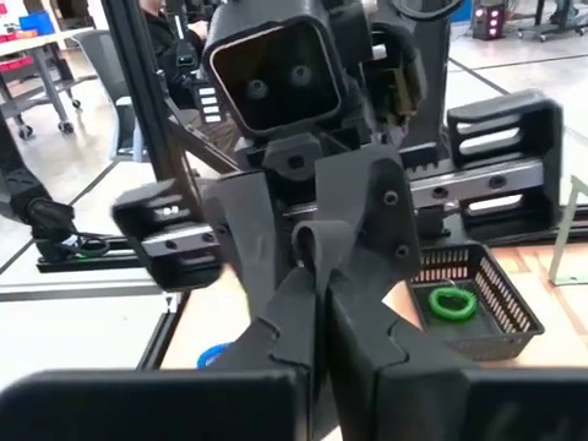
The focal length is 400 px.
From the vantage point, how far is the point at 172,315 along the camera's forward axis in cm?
54.3

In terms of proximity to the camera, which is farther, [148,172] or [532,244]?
[148,172]

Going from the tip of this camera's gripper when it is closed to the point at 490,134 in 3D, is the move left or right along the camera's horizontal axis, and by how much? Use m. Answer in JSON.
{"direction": "right", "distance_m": 0.067}

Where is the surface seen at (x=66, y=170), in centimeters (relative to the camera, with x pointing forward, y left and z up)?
(335.5, 195.8, 42.8)

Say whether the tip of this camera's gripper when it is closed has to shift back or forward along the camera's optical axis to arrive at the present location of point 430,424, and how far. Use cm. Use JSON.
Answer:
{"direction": "back", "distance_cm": 6.3}

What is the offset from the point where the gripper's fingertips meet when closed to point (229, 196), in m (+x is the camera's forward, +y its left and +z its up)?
(0.044, 0.032, 0.027)

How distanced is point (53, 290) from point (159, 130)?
1.875 m

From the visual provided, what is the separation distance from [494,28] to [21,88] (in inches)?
231.78

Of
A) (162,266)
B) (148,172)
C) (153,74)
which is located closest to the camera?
(162,266)

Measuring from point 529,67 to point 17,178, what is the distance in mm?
4812

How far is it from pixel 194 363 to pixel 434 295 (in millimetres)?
303

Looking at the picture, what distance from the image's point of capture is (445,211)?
58.4 centimetres

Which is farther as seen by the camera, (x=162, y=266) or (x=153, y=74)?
(x=153, y=74)

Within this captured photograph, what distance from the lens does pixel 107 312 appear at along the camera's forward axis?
1.795 metres

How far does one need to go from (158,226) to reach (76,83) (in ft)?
19.005

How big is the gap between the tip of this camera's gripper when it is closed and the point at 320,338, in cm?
2.0

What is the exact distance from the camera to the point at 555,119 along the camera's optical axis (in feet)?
0.451

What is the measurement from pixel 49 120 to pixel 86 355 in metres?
4.369

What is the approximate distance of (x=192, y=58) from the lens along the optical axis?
6.227 feet

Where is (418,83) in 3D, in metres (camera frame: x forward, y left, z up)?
(0.248, -0.077, 0.085)

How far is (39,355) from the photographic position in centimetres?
162.0

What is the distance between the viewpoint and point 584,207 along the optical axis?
611 millimetres

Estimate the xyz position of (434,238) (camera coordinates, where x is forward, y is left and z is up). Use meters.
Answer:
(0.566, -0.197, -0.025)

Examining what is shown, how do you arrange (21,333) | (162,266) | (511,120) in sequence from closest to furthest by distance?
(511,120), (162,266), (21,333)

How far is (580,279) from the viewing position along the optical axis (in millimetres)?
512

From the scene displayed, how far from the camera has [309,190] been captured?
0.170 metres

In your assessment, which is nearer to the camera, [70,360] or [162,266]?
[162,266]
